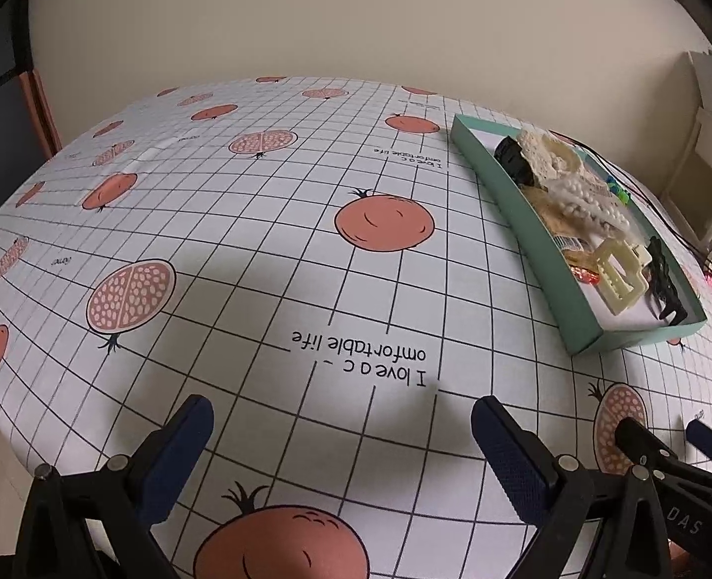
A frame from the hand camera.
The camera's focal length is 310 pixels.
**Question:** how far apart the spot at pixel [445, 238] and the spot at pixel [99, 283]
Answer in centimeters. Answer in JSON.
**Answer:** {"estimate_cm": 24.6}

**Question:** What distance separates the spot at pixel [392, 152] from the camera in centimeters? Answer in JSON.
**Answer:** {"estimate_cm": 28.1}

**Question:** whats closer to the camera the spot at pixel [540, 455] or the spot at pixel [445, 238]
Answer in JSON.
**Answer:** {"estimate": "spot at pixel [540, 455]"}

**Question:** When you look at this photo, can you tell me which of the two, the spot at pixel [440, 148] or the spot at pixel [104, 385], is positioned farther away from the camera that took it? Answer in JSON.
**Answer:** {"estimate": "spot at pixel [440, 148]"}

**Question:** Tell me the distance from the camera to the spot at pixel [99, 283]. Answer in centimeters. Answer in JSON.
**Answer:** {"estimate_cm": 16.0}

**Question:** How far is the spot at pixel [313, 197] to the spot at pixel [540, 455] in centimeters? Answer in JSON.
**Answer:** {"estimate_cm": 21.2}

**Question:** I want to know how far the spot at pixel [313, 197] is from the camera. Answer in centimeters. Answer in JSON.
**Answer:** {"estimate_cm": 22.2}

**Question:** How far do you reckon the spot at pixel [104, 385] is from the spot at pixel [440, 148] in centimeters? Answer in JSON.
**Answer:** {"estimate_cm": 35.6}

